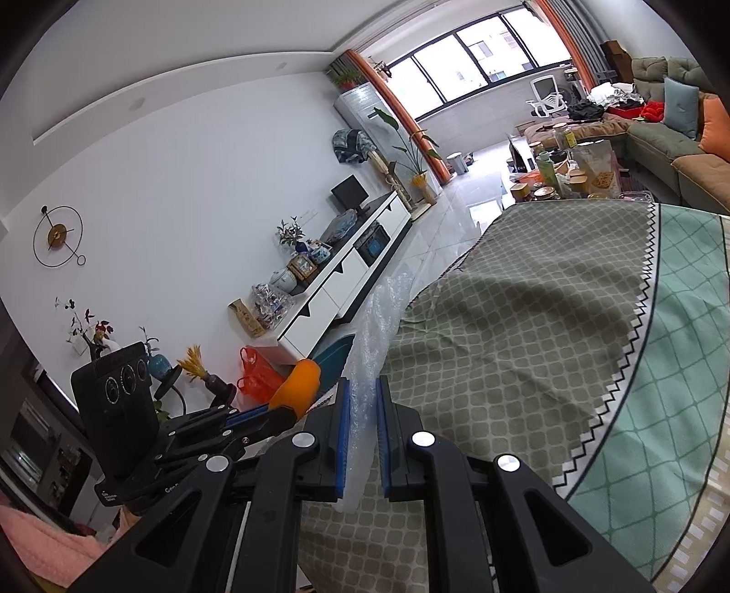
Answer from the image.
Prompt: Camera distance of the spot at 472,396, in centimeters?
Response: Depth: 16.3 centimeters.

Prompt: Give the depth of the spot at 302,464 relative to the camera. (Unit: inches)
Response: Approximately 2.8 inches.

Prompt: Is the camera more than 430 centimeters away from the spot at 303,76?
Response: No.

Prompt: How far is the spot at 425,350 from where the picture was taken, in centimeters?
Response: It's 22.3 centimeters away.

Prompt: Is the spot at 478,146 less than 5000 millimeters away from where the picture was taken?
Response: Yes.

